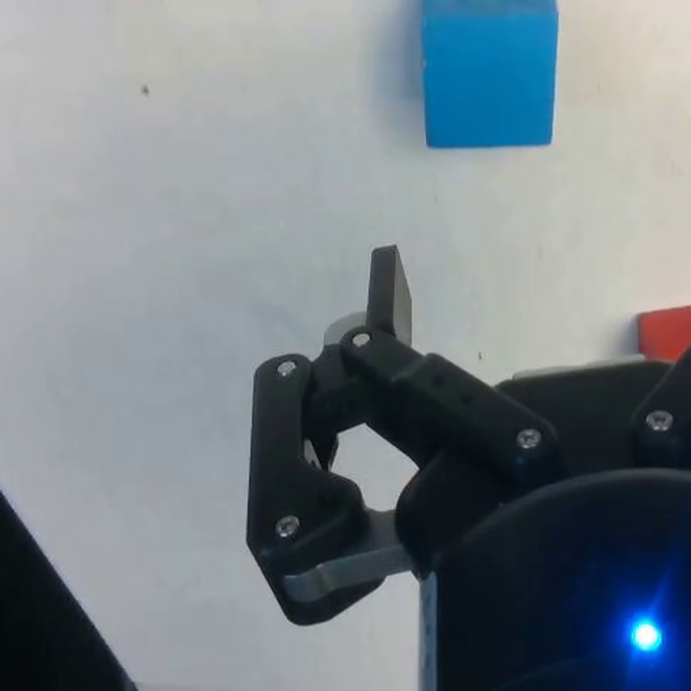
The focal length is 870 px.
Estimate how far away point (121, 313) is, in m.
0.439
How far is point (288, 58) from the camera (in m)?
0.363
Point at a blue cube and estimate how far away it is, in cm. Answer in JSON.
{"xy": [488, 71], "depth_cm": 31.6}
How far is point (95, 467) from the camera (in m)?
0.507
